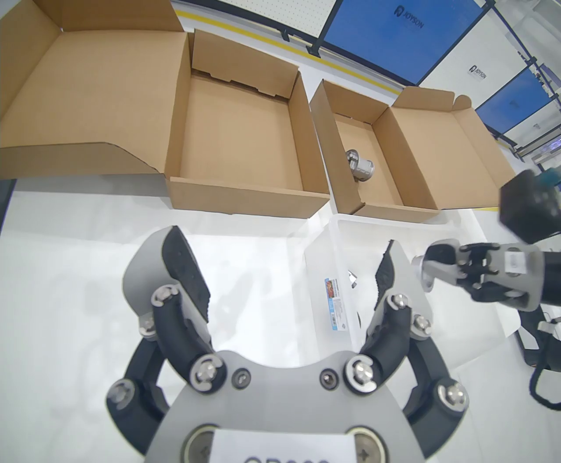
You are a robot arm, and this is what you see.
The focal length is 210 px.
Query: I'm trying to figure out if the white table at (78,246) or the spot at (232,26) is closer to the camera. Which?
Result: the white table at (78,246)
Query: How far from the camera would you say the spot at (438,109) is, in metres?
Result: 0.53 m
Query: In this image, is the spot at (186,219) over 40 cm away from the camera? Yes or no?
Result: no
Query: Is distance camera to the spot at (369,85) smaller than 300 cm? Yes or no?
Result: yes
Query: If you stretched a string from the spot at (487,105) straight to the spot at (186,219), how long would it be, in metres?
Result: 4.23 m
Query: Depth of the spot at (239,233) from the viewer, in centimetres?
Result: 30 cm
